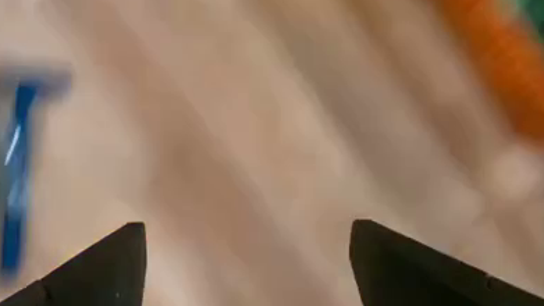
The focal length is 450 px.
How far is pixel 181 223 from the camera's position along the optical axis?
0.248m

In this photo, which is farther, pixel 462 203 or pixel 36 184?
pixel 462 203

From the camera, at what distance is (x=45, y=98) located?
23.2 cm

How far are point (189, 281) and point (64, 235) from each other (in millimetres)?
74

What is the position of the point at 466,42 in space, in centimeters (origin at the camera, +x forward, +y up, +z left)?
(27.0, 6.2, -10.8)

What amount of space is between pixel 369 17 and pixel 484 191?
12.3cm

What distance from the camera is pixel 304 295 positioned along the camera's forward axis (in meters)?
0.262

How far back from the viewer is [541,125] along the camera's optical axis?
0.835ft

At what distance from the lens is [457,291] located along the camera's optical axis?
7.2cm

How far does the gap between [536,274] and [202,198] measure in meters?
0.207

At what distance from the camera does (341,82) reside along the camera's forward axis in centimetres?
26.4

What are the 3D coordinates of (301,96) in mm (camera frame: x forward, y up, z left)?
(260, 32, -16)

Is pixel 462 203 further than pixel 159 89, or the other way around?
pixel 462 203

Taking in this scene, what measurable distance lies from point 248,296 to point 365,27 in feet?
0.551

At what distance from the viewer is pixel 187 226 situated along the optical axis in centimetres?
24.8

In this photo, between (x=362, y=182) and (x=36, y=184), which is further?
(x=362, y=182)

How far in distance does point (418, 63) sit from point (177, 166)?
15.1 centimetres

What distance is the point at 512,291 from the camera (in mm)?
74

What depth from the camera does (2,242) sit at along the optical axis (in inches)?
8.98

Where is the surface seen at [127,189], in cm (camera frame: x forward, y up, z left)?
(24.2, -2.0, 8.0)

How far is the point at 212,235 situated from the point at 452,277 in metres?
0.186
